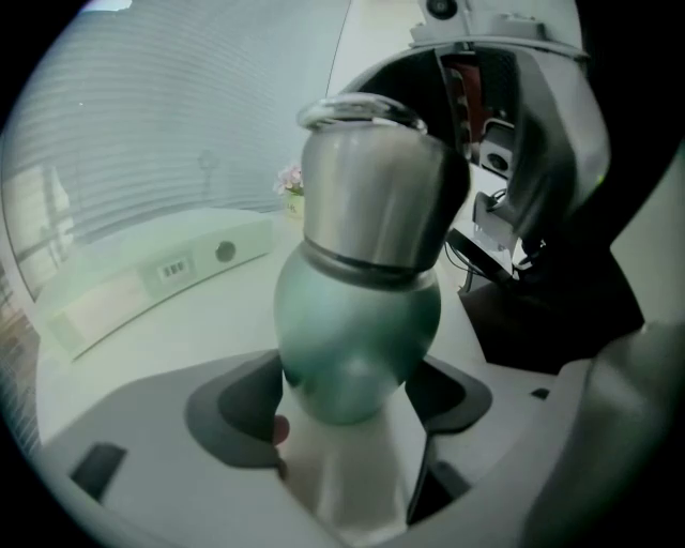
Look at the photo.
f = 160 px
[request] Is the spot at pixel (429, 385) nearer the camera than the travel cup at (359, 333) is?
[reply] Nope
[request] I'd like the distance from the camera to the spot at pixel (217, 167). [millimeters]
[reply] 325mm
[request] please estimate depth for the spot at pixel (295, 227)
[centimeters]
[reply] 43.3cm
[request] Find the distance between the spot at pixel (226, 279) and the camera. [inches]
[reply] 7.1in
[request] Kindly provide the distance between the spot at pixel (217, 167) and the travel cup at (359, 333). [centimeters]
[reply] 53.6cm
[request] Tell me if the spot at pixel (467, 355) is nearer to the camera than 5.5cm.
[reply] Nope
